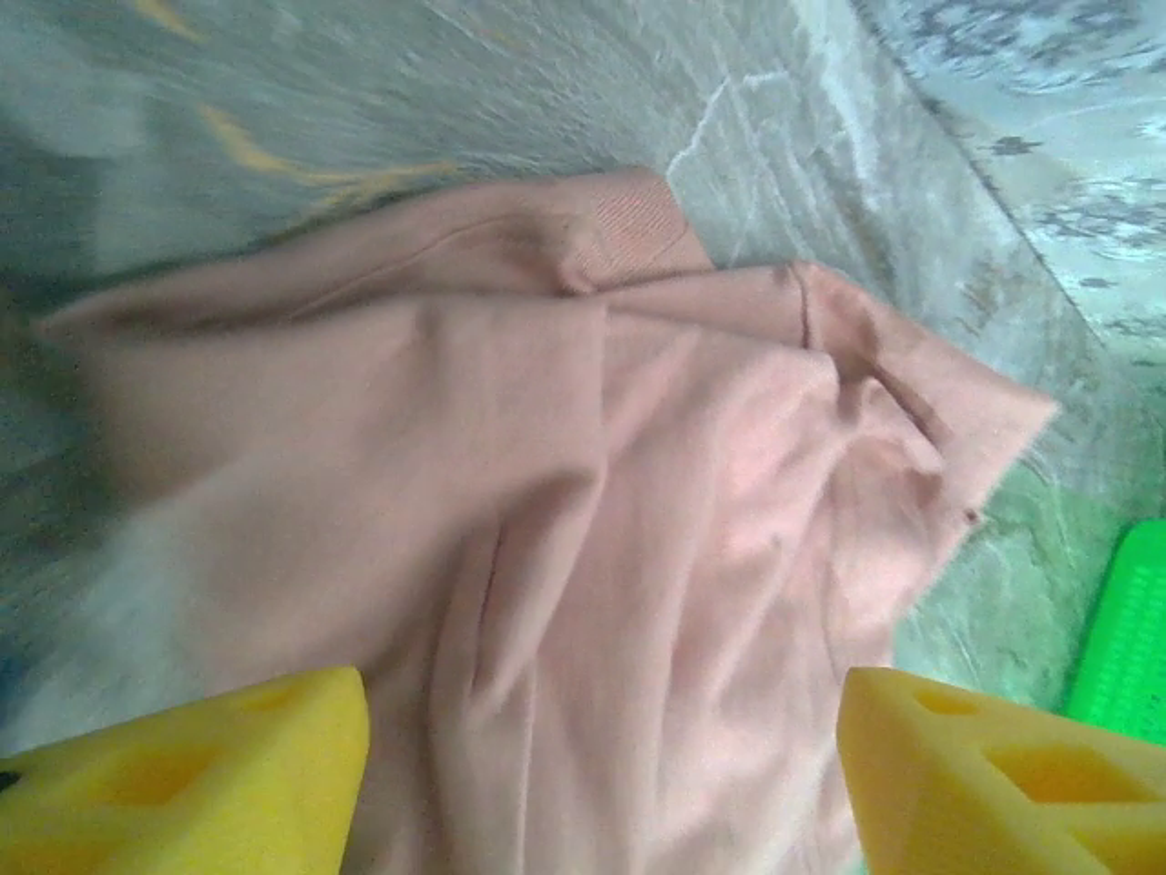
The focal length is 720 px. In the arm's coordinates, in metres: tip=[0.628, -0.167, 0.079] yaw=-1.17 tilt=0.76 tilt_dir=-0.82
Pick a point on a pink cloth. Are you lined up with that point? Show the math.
Pink cloth: at (605, 493)
Going straight down, the gripper lands at: (427, 595)
Error right in the picture ≈ 0.037 m
Error up in the picture ≈ 0.014 m
Picture right, in the arm's axes = (cos(yaw), sin(yaw)) = (cos(-1.17), sin(-1.17)) = (0.390, -0.921)
Picture up, in the arm's axes = (-sin(yaw), cos(yaw)) = (0.921, 0.390)
Move = error right × picture right + error up × picture up = 0.037 × (0.390, -0.921) + 0.014 × (0.921, 0.390) = (0.027, -0.029) m
Goal = tip + move = (0.628, -0.167) + (0.027, -0.029) = (0.655, -0.196) m
Length of the move = √(0.027² + (-0.029)²) = 0.040 m
Lined up (within 0.02 m)? 0.040 ≥ 0.02, so no
